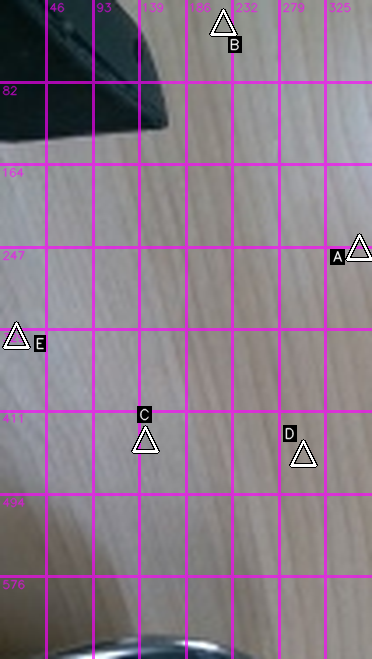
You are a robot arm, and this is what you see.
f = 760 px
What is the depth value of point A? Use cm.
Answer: 20.5 centimeters
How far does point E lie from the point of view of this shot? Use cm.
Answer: 15.3 centimeters
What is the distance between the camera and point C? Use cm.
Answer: 17.6 centimeters
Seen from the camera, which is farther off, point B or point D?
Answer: Point D
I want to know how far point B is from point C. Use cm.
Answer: 9.4 centimeters
